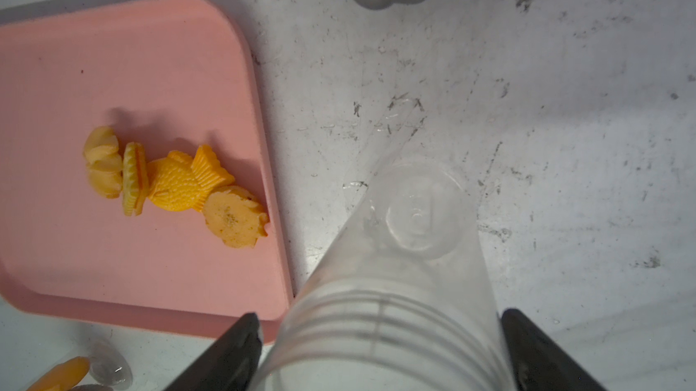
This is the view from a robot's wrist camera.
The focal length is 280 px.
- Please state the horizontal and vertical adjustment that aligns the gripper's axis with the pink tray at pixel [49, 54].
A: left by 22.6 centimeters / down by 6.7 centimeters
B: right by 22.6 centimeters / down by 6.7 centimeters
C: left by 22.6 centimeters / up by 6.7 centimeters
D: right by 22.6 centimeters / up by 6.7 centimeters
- C
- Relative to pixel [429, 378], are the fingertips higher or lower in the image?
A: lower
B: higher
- B
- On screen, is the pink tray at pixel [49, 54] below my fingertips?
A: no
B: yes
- A
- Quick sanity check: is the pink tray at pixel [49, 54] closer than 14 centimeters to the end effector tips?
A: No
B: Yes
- A
